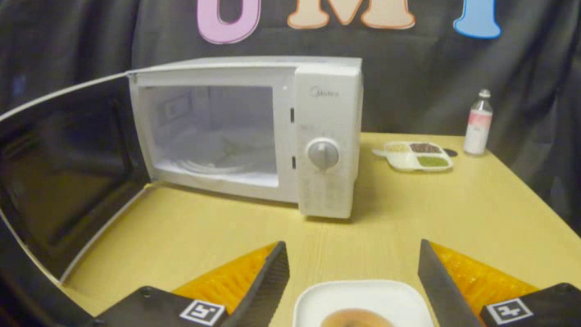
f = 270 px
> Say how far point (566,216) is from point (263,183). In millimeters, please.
1090 mm
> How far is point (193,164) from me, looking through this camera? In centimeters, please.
50.7 cm
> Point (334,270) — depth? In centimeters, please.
32.4 cm
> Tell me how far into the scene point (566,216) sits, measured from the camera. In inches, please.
21.8 in
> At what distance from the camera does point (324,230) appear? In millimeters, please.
402 mm
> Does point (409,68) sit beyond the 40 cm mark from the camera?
yep
